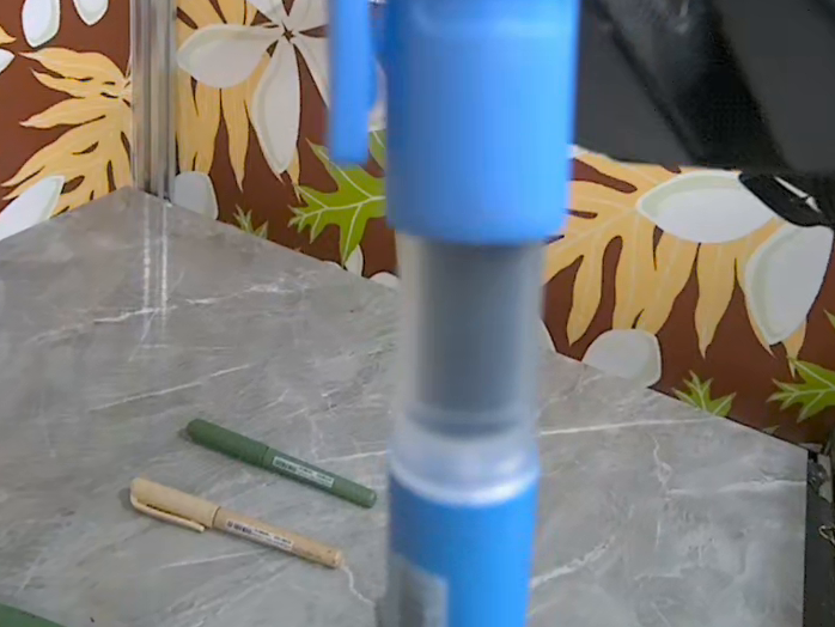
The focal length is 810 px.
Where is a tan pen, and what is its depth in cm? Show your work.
Pixel: (169, 504)
Opposite edges: (129, 491), (341, 564)
Size in pixels = sqrt((341 - 129)**2 + (564 - 491)**2) = 224 px
Real size ~ 13.7 cm
Distance from the camera = focal length * real size / size in pixels = 810 * 13.7 / 224 = 49.5 cm
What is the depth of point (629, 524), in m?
0.55
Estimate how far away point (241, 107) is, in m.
0.85
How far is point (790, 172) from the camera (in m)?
0.11
